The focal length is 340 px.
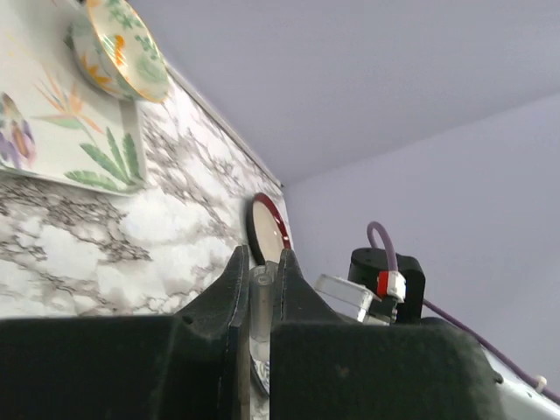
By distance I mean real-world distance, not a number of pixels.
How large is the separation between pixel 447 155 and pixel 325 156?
0.318m

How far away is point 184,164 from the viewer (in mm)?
510

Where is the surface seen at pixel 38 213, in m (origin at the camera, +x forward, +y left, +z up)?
(0.270, 0.194, 0.001)

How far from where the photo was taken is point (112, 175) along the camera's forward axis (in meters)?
0.355

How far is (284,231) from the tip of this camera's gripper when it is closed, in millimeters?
663

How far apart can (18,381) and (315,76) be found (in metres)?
0.697

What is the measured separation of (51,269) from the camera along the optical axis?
265mm

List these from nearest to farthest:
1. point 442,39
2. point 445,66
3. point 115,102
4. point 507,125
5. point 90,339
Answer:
point 90,339
point 115,102
point 442,39
point 445,66
point 507,125

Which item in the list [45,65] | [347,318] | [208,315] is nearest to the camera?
[208,315]

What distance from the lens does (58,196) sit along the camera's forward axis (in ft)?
0.953

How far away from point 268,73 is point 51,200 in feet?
1.526

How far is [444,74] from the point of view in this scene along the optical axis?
708 mm

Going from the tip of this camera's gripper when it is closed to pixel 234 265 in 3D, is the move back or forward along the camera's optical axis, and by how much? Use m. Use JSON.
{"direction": "back", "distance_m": 0.029}

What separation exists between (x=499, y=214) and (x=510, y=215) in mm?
23

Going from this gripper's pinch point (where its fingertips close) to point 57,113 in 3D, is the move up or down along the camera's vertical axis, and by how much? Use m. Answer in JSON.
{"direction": "up", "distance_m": 0.111}

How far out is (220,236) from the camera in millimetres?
548

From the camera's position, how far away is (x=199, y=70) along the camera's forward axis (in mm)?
609

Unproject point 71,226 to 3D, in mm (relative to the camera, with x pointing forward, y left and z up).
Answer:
(295, 183, -10)

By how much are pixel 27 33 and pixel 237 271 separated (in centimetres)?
33.7

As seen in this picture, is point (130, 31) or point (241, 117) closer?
point (130, 31)

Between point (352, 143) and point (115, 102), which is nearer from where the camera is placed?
point (115, 102)

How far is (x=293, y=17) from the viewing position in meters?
0.542

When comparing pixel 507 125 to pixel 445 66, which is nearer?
pixel 445 66

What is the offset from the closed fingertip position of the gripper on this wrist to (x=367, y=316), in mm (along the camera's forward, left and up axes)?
(93, -66, -53)

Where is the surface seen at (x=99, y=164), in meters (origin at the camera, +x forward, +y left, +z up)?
(0.341, 0.184, 0.050)

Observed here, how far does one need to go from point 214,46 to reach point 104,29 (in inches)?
8.77

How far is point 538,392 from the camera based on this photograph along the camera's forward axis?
336mm
